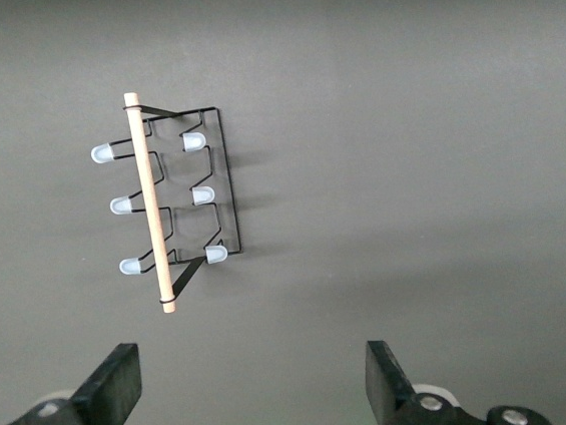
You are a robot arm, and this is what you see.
Input: What's the straight distance from pixel (x=487, y=69) over to the holder at (x=170, y=201)?
Output: About 51.9 centimeters
Input: Tell me the distance between the camera and pixel (x=337, y=227).
Output: About 61.7 centimeters
Input: If I'm looking through this camera, how far away is the holder at (x=170, y=201)?
Output: About 61.2 centimeters
Input: Give the depth of pixel (x=311, y=21) relative to the camera.
Output: About 56.7 centimeters
Input: is pixel (x=274, y=392) nearer to camera compared to pixel (x=259, y=18)
Reply YES or NO.
Output: NO
